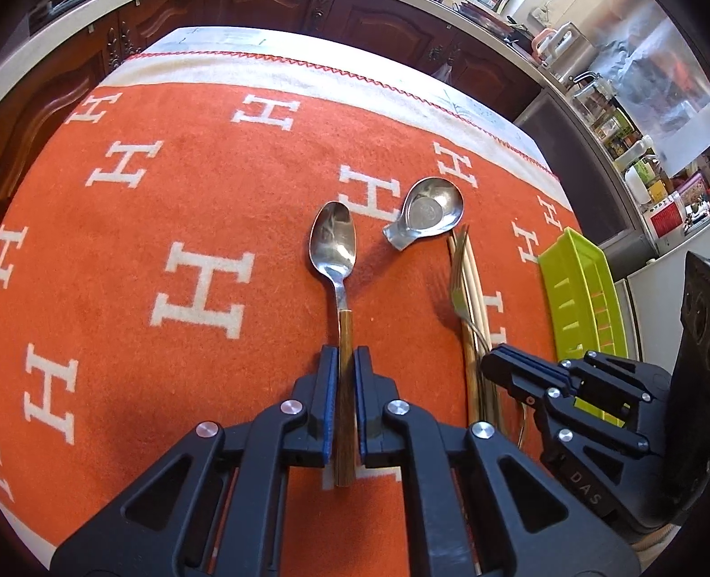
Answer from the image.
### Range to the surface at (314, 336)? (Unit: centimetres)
13.1cm

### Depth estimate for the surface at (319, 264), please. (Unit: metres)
0.141m

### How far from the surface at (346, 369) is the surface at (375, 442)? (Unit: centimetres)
5.2cm

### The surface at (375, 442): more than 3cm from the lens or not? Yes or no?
yes

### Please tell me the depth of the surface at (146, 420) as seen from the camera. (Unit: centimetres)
8.8cm

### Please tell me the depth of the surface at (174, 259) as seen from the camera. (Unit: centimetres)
11.7cm

